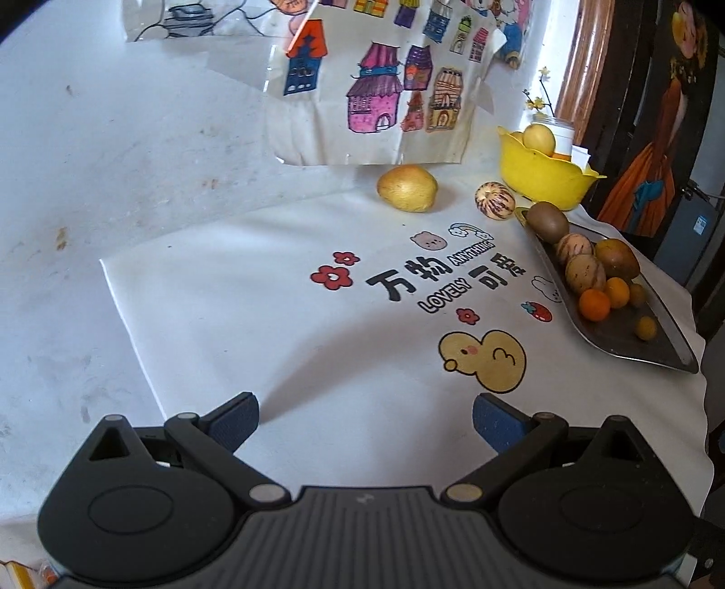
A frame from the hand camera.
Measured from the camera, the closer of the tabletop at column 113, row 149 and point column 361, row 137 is the tabletop at column 113, row 149.
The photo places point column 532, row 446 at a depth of 7 centimetres.
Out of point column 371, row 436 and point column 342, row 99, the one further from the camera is point column 342, row 99.
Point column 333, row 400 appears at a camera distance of 17 centimetres.
